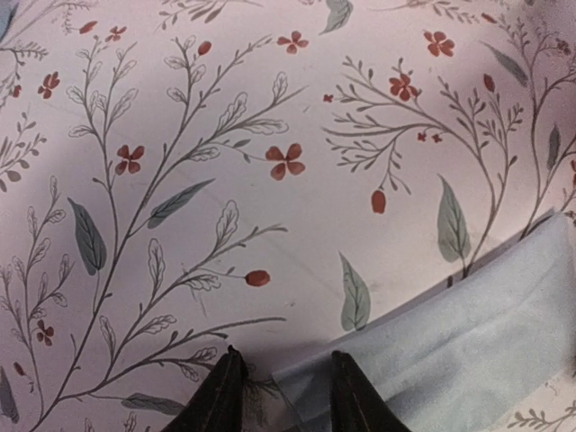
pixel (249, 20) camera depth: 12 cm
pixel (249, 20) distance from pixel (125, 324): 14 cm
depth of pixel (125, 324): 10 cm
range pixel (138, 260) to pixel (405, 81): 13 cm
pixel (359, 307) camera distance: 10 cm
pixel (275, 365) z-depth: 10 cm
